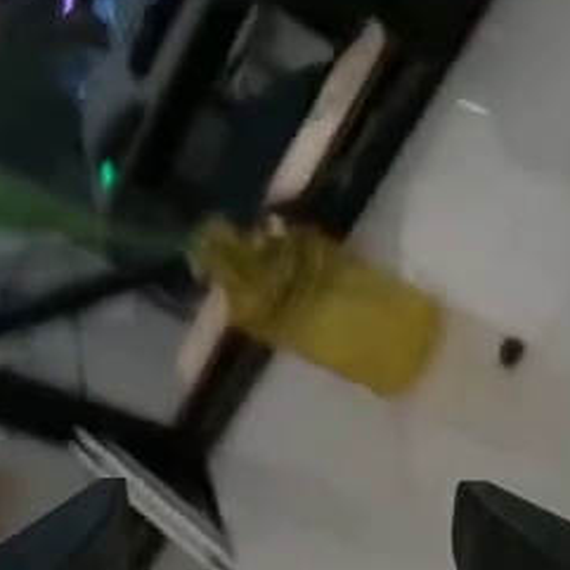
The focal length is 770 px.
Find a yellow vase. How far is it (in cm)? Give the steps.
Location: (318, 303)
Edge pixels: (287, 351), (339, 247)
Size in pixels = sqrt((339 - 287)**2 + (351 - 247)**2) = 116 px
Real size ~ 5.5 cm
Distance from the camera = focal length * real size / size in pixels = 770 * 5.5 / 116 = 36.5 cm
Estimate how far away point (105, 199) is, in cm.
99.9
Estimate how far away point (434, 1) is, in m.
0.472
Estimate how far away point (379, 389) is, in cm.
41.3
